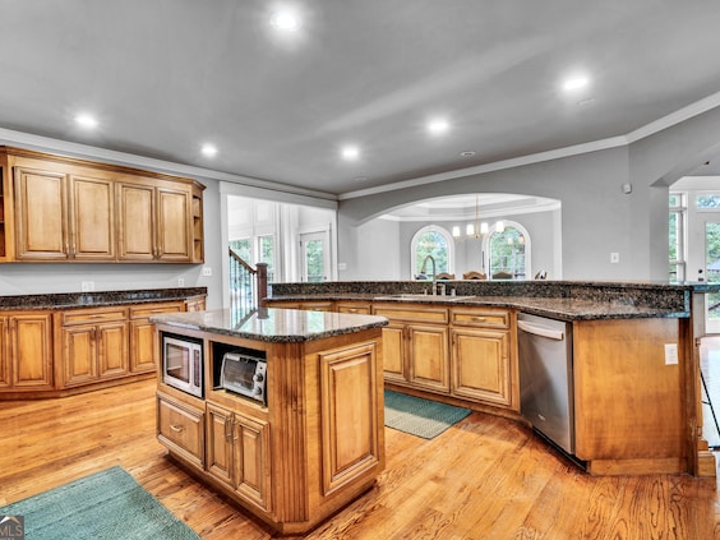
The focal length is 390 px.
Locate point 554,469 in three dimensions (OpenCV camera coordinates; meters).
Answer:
(1.10, 1.13, 2.23)

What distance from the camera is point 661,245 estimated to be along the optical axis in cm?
392

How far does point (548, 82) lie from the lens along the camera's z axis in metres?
2.82

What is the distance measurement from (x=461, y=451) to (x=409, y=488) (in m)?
0.56

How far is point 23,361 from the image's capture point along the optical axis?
3365mm

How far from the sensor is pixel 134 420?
9.66ft

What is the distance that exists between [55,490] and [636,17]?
3979mm

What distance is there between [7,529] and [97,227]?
3.07 metres

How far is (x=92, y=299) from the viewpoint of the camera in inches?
155

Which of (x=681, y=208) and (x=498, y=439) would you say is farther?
(x=681, y=208)

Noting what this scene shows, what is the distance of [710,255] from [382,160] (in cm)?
547

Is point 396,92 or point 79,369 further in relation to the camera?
point 79,369

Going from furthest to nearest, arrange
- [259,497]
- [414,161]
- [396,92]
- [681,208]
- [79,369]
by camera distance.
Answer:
[681,208] > [414,161] > [79,369] > [396,92] > [259,497]

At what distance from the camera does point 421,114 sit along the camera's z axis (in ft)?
11.0

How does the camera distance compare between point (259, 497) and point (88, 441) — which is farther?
point (88, 441)

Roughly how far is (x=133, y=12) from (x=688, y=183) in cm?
749

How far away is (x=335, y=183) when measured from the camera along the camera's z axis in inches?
231

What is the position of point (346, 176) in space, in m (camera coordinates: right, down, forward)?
(-0.19, -1.32, 5.50)

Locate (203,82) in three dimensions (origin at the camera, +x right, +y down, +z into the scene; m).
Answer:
(-1.09, -1.31, 2.68)

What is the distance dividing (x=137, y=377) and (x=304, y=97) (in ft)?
10.6

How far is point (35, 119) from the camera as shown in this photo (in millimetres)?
3224

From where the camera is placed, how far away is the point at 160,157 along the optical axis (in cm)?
435

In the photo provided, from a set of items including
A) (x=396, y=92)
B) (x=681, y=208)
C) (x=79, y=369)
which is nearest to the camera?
(x=396, y=92)
